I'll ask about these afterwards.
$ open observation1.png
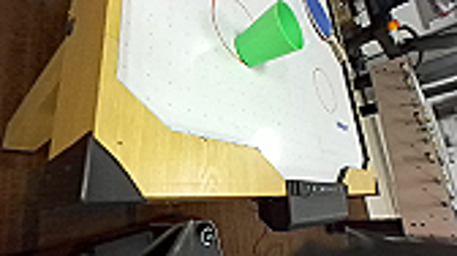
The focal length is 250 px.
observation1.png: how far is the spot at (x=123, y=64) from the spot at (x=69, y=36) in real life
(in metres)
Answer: Roughly 0.122 meters.
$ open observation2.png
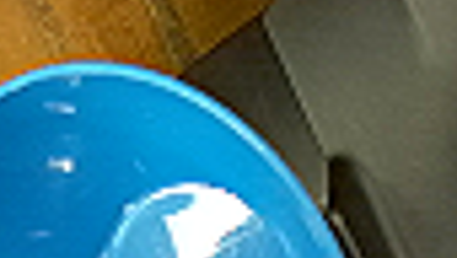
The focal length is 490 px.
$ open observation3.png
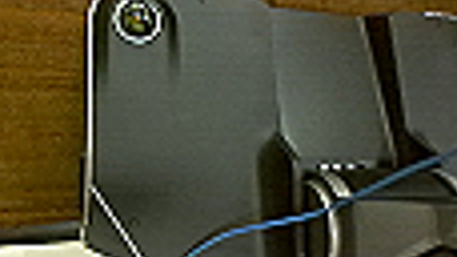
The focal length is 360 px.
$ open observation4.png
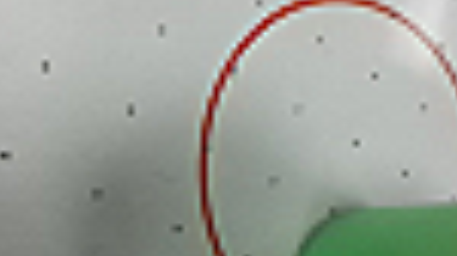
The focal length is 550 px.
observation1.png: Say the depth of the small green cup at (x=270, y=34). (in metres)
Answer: Roughly 0.345 meters.
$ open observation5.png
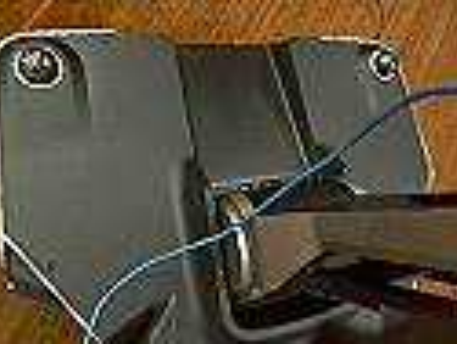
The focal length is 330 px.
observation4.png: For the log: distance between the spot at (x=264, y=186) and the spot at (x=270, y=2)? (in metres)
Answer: Roughly 0.059 meters.
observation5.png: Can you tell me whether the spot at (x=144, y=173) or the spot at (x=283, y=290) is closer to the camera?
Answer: The spot at (x=283, y=290).
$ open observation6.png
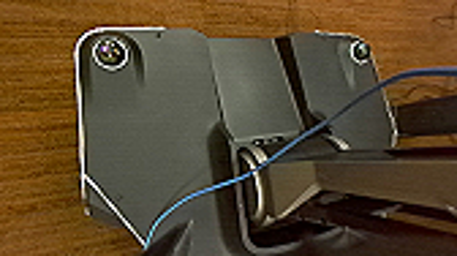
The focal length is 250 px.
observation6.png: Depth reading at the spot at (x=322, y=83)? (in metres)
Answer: Roughly 0.548 meters.
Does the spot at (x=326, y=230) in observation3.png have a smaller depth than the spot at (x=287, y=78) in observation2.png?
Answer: Yes.
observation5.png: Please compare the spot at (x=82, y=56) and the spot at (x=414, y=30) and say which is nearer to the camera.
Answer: The spot at (x=82, y=56).
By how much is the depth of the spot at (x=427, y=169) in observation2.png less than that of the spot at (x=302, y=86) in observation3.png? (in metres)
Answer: 0.091 meters.
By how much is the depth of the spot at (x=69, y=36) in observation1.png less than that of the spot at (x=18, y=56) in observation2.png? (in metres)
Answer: 0.885 meters.
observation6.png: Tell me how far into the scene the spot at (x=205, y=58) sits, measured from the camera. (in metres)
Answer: Roughly 0.463 meters.
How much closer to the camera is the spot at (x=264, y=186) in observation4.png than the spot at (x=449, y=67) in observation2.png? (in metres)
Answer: 0.237 meters.
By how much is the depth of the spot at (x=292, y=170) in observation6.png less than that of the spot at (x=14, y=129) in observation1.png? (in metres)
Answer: 0.301 meters.
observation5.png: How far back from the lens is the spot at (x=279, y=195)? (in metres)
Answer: Roughly 0.360 meters.
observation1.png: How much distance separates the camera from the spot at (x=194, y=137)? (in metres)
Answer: Roughly 0.262 meters.
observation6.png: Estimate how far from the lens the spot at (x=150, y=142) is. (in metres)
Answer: Roughly 0.401 meters.
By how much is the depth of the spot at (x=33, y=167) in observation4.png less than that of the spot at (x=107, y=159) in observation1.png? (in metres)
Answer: 0.053 meters.
